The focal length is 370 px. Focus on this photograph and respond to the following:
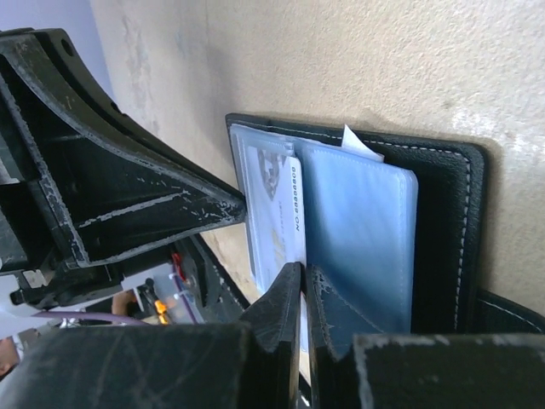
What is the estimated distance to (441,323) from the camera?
10.8 centimetres

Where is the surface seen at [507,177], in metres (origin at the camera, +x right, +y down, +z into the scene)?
(0.055, -0.006, 0.081)

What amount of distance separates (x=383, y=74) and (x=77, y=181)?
14.3cm

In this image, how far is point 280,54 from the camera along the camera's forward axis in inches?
5.91

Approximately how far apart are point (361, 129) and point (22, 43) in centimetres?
12.6

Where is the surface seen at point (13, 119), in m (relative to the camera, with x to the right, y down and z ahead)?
(-0.096, -0.032, 0.148)

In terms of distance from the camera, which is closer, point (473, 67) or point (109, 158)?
point (473, 67)

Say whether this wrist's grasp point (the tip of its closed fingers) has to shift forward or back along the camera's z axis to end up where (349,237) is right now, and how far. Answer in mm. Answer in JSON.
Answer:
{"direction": "back", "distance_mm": 22}

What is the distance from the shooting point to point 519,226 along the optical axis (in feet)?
0.269

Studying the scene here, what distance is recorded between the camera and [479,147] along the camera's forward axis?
0.083 meters

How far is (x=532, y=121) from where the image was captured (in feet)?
0.239

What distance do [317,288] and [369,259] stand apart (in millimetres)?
22

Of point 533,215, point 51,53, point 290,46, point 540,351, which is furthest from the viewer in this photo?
point 51,53

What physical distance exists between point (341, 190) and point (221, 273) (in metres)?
0.236

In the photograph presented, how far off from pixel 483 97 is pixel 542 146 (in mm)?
17

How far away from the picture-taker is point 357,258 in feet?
0.407

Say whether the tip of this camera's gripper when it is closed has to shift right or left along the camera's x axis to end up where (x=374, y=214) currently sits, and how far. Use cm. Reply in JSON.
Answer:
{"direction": "right", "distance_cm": 1.8}

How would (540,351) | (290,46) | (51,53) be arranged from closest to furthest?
(540,351)
(290,46)
(51,53)

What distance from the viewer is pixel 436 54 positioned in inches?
3.49

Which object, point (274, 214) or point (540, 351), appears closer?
point (540, 351)

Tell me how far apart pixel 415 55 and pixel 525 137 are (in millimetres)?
35

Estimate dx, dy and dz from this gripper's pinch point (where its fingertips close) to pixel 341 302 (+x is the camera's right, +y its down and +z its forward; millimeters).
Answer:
(5, -3, -52)

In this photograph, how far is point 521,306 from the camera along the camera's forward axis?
8.7 cm

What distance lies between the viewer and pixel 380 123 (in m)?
0.113

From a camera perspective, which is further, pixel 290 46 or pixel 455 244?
pixel 290 46

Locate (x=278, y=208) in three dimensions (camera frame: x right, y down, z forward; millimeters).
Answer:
(3, 2, 165)

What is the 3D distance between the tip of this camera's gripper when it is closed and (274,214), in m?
0.035
